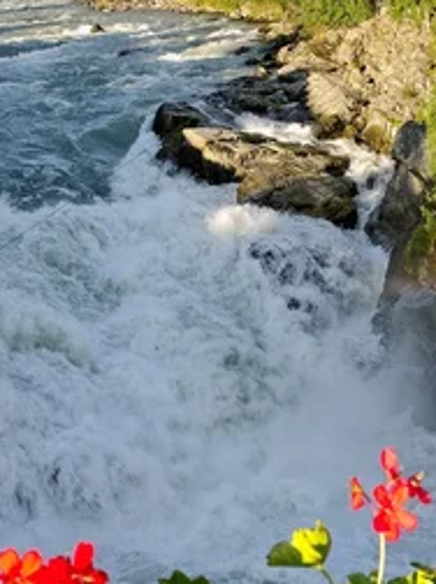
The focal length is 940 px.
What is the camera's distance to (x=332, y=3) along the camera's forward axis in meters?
55.6

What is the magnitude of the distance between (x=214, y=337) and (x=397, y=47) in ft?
93.7

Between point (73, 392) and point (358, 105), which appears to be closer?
point (73, 392)

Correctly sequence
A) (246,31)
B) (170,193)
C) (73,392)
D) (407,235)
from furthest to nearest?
(246,31)
(170,193)
(407,235)
(73,392)

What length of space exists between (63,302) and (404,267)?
832cm

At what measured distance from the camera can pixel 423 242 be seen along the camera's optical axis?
22455mm

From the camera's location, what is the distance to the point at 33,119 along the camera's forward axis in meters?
40.4

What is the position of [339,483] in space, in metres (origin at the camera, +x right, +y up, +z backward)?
(2.33, -3.69, -19.08)

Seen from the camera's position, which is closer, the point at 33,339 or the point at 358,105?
the point at 33,339

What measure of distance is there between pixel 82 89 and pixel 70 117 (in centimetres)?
636

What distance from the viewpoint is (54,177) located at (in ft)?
105

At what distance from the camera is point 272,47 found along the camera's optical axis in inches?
2299

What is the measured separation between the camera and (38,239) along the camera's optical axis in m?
26.0

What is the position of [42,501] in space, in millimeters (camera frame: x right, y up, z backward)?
(-3359, -3981, -18047)

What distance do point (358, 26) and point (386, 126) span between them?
21.2 meters

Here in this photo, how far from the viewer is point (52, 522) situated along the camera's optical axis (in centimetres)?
1785

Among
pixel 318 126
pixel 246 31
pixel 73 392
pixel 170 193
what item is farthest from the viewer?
pixel 246 31

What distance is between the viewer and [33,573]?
3832mm

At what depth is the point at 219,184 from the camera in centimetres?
3072

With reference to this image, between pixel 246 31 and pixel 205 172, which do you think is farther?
pixel 246 31

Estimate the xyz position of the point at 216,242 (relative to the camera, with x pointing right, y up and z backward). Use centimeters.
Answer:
(-5, 143, -2658)

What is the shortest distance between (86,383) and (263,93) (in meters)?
25.6

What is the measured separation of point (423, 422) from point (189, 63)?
3604 cm
